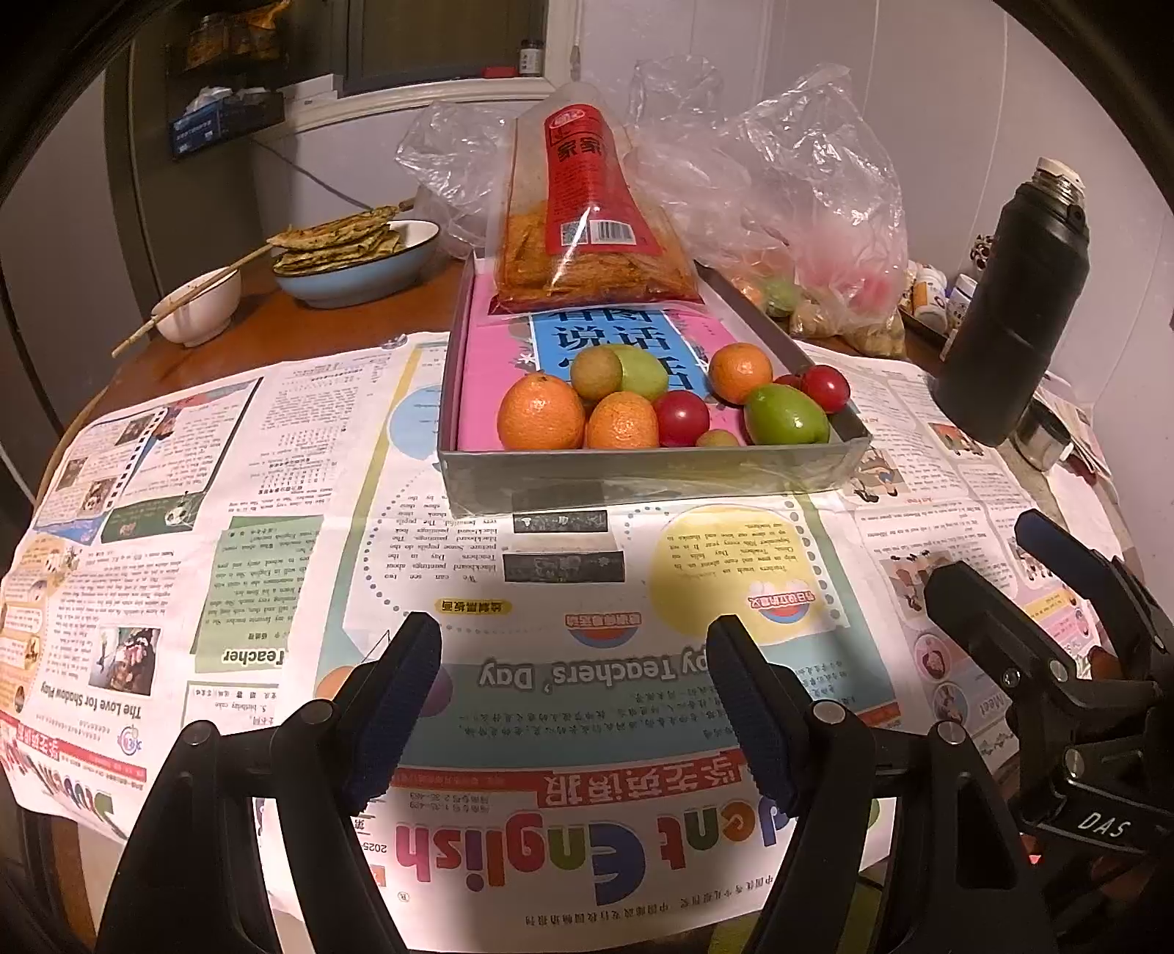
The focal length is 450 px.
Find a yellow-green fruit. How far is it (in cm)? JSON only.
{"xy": [596, 372], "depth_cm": 20.5}
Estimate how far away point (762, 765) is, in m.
0.072
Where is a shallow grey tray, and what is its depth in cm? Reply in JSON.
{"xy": [483, 481], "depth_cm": 19.2}
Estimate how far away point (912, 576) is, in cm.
19.9
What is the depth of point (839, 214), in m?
0.274
